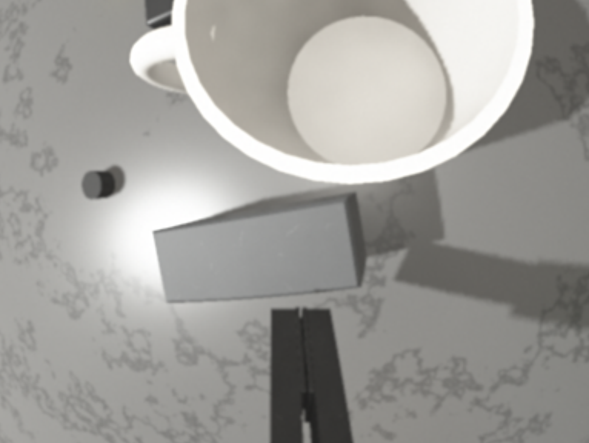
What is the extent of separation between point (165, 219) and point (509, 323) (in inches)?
7.36

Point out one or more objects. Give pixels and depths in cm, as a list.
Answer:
- mug [348,23]: 14.8 cm
- cap [97,185]: 18.2 cm
- block [263,251]: 12.6 cm

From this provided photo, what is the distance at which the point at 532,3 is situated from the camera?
5.03 inches

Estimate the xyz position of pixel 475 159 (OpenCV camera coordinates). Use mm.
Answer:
(82, -27, 147)

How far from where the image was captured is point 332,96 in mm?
155

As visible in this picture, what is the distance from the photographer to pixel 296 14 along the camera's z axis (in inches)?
4.95

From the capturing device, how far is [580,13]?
12.1 cm

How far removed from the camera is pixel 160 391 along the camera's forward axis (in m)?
0.206

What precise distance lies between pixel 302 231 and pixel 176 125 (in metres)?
0.102

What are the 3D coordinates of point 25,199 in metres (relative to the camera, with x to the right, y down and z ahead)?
(-0.202, -0.013, 0.218)

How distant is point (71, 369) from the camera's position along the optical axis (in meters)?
0.228

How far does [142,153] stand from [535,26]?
0.718 feet

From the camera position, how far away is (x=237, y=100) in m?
0.092

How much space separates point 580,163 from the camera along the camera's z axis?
0.134 m

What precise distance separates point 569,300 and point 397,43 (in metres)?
0.152
